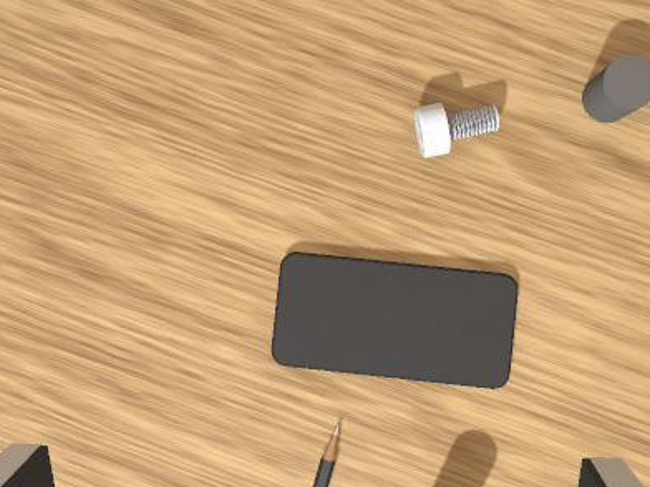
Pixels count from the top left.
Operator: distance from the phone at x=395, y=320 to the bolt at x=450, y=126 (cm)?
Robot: approx. 12.1 cm
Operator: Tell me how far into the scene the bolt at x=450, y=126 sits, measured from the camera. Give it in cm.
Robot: approx. 31.0 cm
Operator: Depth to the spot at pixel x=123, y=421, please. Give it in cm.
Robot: approx. 34.1 cm
